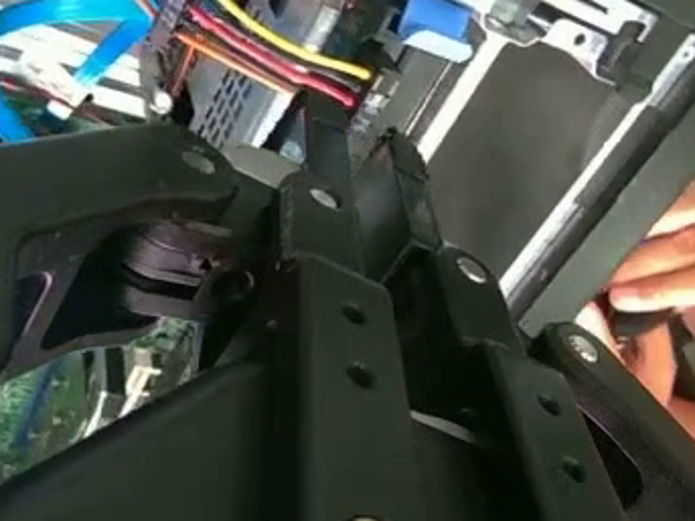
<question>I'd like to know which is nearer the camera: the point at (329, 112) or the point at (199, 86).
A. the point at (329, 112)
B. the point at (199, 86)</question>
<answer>A.</answer>
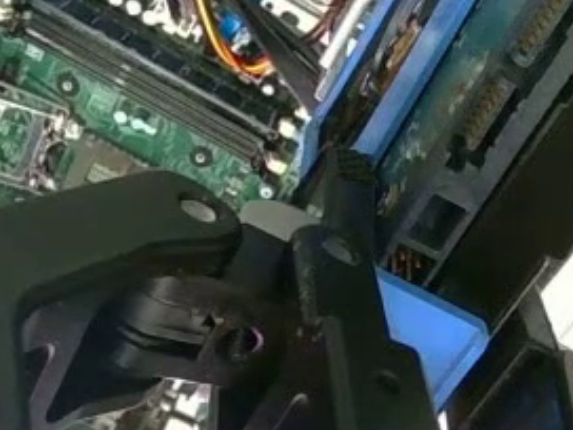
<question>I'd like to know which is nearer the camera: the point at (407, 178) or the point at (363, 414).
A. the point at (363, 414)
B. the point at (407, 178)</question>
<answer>A.</answer>
